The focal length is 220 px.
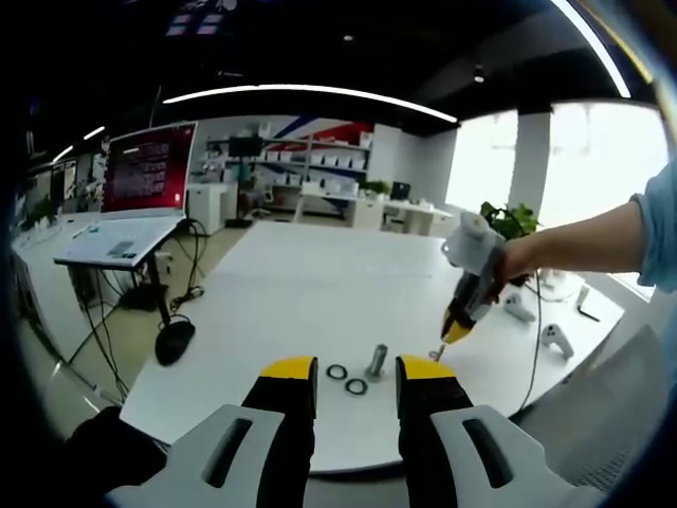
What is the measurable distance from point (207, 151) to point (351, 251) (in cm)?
538.4

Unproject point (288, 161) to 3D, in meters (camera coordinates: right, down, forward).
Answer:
(-1.450, -2.217, 4.681)

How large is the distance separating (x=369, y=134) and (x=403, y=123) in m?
1.01

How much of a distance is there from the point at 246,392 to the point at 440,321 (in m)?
0.46

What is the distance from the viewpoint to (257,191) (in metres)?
4.18

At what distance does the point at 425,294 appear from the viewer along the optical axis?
64.7 cm

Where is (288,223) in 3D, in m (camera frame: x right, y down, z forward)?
(-0.349, -0.189, 1.200)

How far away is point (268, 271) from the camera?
0.65 meters

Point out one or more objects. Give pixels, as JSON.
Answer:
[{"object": "windows", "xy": [592, 160]}]

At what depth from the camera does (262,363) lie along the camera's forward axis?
1.086 feet

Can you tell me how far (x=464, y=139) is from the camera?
3.43 meters

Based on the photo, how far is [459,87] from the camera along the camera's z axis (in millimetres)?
2487

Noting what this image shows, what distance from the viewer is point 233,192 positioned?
3.46 m

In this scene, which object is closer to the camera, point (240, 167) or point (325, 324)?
point (325, 324)

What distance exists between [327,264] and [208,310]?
1.405 feet

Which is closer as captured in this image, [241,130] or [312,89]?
[312,89]

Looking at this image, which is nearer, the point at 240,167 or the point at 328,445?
the point at 328,445

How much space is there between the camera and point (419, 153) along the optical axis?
5.20 metres
